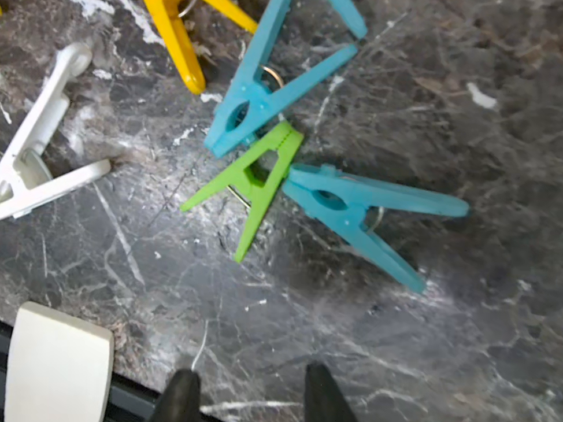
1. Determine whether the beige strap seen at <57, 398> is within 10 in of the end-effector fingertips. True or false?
True.
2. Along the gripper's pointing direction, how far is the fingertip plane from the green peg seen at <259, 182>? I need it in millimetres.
Roughly 58 mm.
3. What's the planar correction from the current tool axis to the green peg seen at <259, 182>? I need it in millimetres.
Right 2 mm; up 22 mm.
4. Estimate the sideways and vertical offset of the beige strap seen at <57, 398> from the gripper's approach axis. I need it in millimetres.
Left 88 mm; down 78 mm.
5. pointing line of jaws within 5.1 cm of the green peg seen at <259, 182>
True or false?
True.
